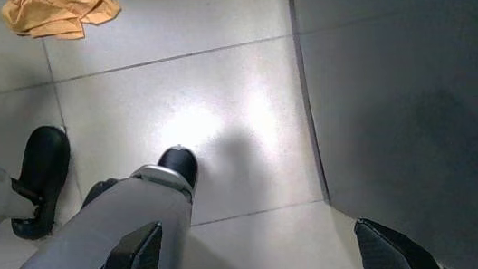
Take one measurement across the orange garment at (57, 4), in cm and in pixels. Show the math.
Actual span ≈ 16.7 cm
Endpoints: (4, 4), (118, 4)
Span in the image = 118 - 4 = 114 px
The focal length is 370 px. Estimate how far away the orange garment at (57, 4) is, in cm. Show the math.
Distance from the camera = focal length × actual span / span in the image = 370 × 16.7 / 114 = 54.2 cm
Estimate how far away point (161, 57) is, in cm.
60.2
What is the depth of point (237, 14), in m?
0.594
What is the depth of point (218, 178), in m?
0.631
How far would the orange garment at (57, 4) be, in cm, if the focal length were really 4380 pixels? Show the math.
Distance from the camera = focal length × actual span / span in the image = 4380 × 16.7 / 114 = 641.6 cm
